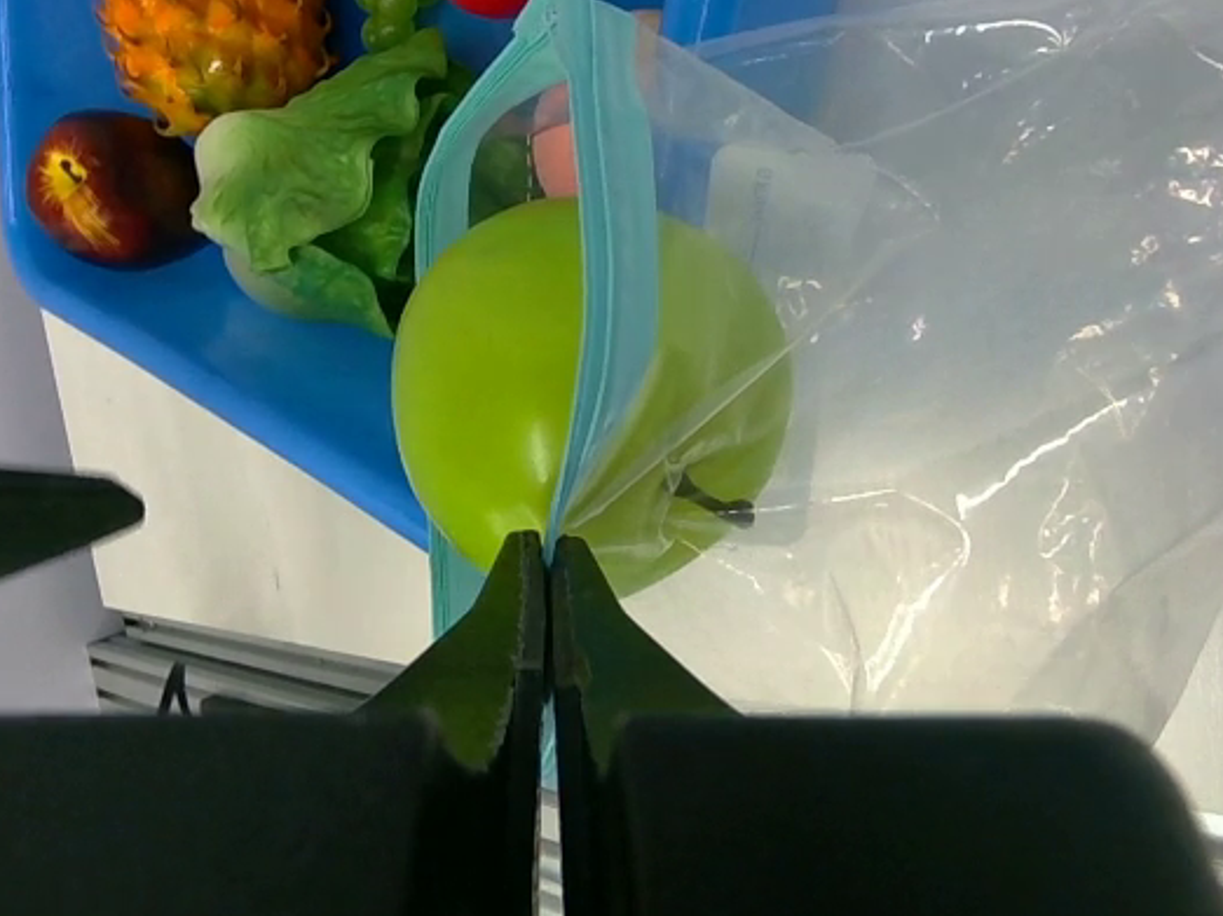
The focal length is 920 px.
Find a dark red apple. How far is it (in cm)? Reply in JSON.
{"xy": [111, 186], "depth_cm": 41.7}
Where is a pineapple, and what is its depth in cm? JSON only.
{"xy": [214, 22], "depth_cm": 39.1}
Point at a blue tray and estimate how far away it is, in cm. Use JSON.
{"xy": [298, 385], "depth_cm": 36.1}
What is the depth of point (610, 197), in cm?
15.0
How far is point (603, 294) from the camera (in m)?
0.147
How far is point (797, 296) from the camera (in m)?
0.287
